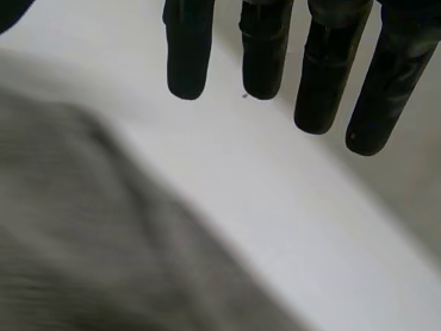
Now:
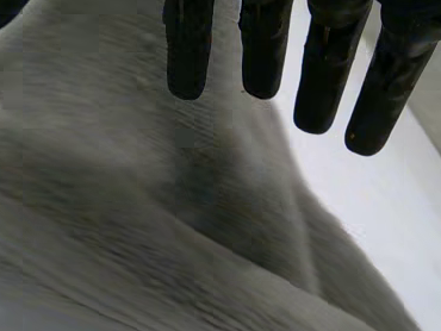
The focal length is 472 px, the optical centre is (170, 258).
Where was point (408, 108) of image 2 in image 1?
[289, 115]
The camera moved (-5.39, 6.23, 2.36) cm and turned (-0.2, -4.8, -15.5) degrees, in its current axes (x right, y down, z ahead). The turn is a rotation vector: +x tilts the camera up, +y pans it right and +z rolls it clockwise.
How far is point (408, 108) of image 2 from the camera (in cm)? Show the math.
In image 1: (289, 115)
Lens distortion: small
Corrected for the turn = (289, 115) rotated by (0.2, 4.8, 15.5) degrees = (367, 153)
Shift in y = 153 − 108 = 45 px
Pixels from centre = 153 − 258 = -105 px
Depth = (focal length × move down − pixels from centre × move ahead) ÷ shift = (472 × 6.23 − (-105) × 2.36) ÷ 45 = (2940.56 − (-247.8)) ÷ 45 = 3188.36 ÷ 45 = 70.9 cm
